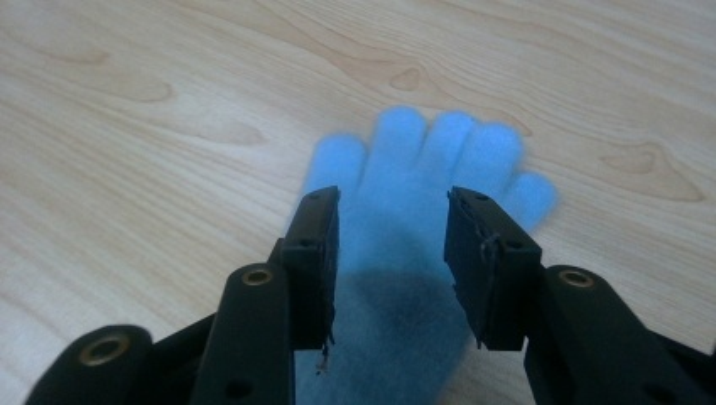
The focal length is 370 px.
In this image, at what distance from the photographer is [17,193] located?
0.14 meters

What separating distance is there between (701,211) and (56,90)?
27.3 centimetres

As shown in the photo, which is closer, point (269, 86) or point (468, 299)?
point (468, 299)

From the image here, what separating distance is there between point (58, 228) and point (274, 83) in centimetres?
10.3

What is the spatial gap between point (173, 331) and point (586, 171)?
0.16 metres

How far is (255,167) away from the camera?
147 mm

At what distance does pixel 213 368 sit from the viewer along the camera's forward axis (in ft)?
0.16

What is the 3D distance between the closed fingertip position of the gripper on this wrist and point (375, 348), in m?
0.04

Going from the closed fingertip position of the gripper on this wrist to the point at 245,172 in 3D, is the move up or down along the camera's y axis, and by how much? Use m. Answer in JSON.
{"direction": "up", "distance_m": 0.018}

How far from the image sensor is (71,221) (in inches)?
5.47

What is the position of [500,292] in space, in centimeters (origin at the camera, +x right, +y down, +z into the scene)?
(2.8, 1.8, 7.2)

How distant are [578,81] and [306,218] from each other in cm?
14.8

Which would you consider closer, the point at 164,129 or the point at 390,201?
the point at 390,201

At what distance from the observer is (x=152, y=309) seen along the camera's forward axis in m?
0.12

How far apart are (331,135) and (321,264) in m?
0.09

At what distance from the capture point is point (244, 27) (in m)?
0.18

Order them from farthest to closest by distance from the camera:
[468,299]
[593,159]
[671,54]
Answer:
[671,54] > [593,159] > [468,299]

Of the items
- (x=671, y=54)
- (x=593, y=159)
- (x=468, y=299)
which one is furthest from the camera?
(x=671, y=54)

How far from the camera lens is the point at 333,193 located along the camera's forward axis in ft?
0.32

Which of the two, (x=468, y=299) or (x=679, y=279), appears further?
(x=679, y=279)

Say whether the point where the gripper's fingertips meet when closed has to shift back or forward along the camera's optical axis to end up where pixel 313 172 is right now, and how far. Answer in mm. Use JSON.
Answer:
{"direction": "forward", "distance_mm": 29}

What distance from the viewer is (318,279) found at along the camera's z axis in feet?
0.24

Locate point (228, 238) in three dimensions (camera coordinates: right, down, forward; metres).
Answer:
(-0.047, 0.014, 0.135)

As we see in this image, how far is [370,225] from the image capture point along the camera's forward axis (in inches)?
4.98

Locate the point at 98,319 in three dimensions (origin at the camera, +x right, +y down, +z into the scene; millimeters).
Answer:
(-88, 40, 124)

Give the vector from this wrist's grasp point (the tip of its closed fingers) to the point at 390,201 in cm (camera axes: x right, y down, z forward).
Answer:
(0.3, -0.7, 1.8)

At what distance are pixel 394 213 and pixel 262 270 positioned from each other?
0.07 m
